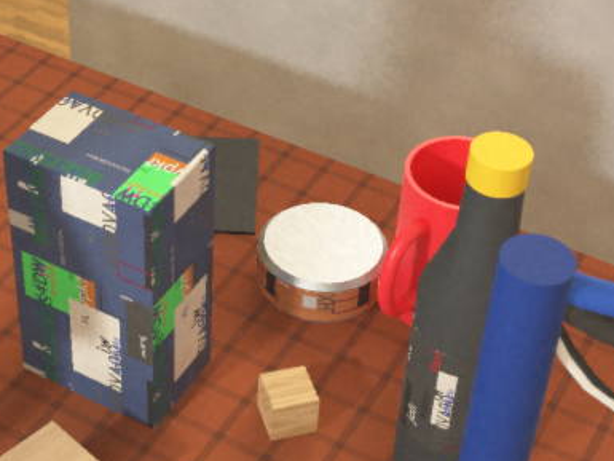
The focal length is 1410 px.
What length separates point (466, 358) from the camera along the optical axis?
744mm

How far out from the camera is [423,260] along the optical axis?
0.884 metres

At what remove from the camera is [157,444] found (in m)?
0.838

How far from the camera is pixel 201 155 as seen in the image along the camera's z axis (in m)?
0.766

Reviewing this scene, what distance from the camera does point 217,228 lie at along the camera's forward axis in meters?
0.978

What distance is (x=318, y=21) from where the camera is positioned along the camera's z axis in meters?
1.279

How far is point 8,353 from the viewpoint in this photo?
0.883m

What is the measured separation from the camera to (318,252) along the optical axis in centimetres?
91.9

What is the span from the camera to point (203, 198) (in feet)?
2.579
